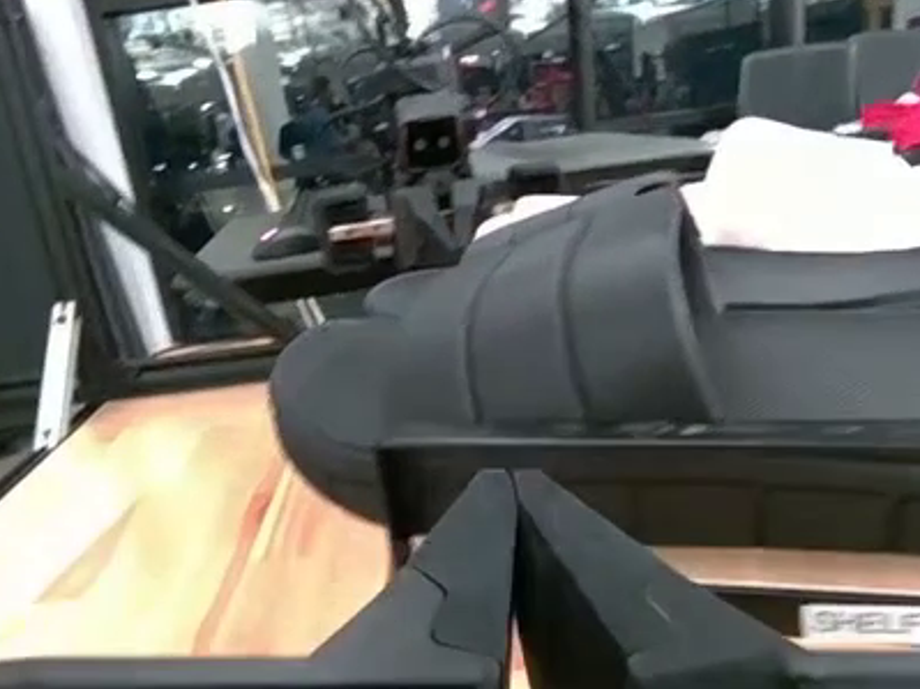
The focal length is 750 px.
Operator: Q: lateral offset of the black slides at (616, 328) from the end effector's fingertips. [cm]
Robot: right by 2.5 centimetres
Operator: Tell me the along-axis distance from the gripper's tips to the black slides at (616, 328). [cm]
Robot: 5.4 centimetres
